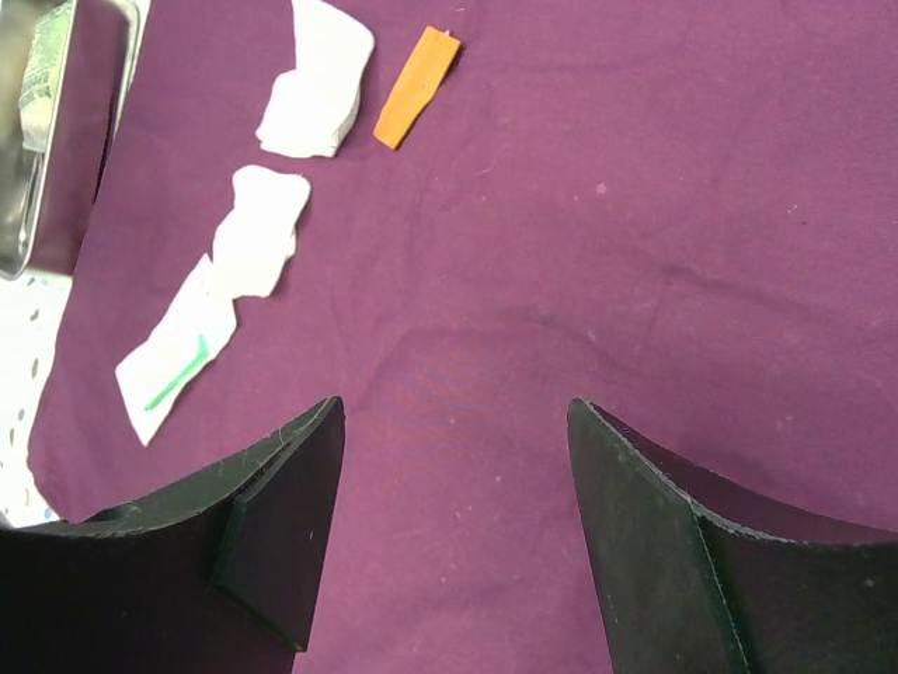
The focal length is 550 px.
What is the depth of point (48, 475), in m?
0.42
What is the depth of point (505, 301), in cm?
23.1
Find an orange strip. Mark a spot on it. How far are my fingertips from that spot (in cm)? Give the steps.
Where the fingertips would meet: pixel (455, 412), depth ≈ 14.9 cm
Orange strip: pixel (435, 52), depth ≈ 25.6 cm
Ahead = object depth - fingertip depth = 25.6 - 14.9 = 10.7 cm
Right of the fingertips ≈ -1.0 cm
Down from the fingertips ≈ -15.5 cm
Straight-line distance = sqrt(ahead^2 + right^2 + down^2) = sqrt(10.7^2 + (-1.0)^2 + (-15.5)^2) = 18.9 cm
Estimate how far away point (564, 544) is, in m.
0.21
